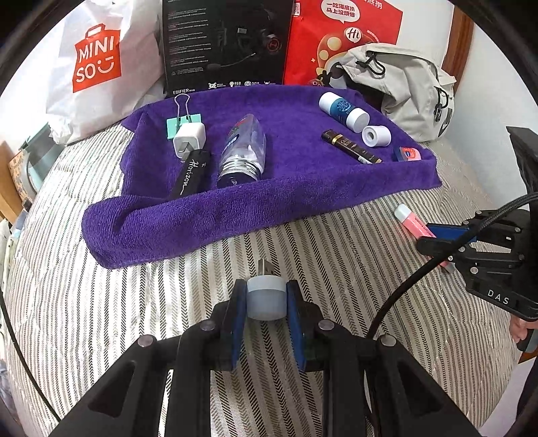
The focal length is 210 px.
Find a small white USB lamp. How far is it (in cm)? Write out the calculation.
Location: (265, 301)
Opposite edges: (247, 289), (286, 290)
Size in pixels = sqrt((286 - 247)**2 + (290 - 289)**2) = 39 px
Real size ~ 2.1 cm
Depth = focal length * real size / size in pixels = 210 * 2.1 / 39 = 11.3 cm
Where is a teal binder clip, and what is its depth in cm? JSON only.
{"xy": [183, 119], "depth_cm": 19.8}
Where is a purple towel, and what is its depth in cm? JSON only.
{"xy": [208, 221], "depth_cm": 12.7}
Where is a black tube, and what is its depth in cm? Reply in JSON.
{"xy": [189, 173], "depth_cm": 15.6}
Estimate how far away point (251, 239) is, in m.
0.148
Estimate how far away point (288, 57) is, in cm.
26.4
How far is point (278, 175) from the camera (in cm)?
18.0
